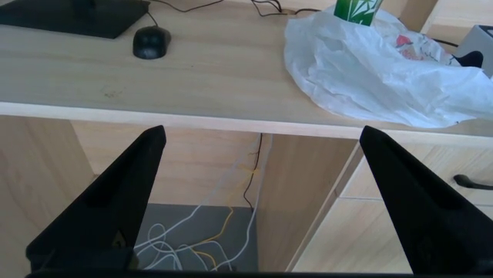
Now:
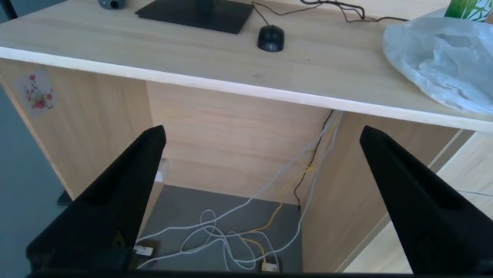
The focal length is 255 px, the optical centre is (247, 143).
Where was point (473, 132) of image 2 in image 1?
hidden
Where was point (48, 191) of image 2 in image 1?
out of view
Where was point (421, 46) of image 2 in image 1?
[310, 47]
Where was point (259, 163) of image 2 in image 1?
[203, 170]
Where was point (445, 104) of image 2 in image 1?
[335, 113]
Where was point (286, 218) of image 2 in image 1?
[240, 223]
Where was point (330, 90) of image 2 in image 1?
[200, 106]
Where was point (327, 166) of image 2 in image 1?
[269, 168]
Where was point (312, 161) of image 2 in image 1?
[257, 163]
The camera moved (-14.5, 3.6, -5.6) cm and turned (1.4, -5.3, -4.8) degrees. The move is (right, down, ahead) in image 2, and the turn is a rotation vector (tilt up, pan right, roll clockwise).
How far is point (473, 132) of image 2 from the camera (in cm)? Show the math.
Match in image 1: hidden, so can't triangulate
Estimated depth ≈ 37.9 cm
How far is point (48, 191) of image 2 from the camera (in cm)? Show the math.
Match in image 1: out of view, so can't triangulate
Estimated depth ≈ 119.5 cm
